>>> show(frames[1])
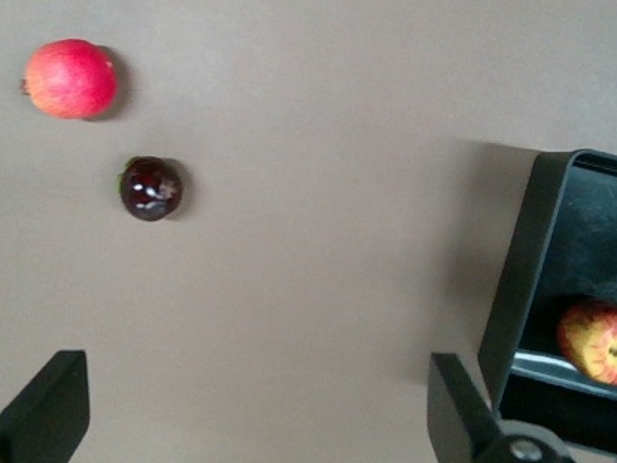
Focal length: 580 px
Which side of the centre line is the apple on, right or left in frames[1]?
Right
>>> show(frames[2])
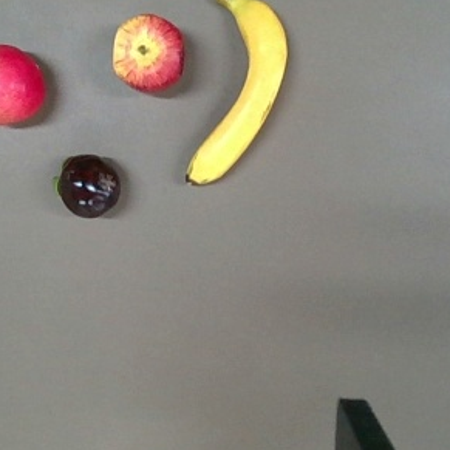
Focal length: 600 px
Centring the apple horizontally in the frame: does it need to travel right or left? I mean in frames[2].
Right
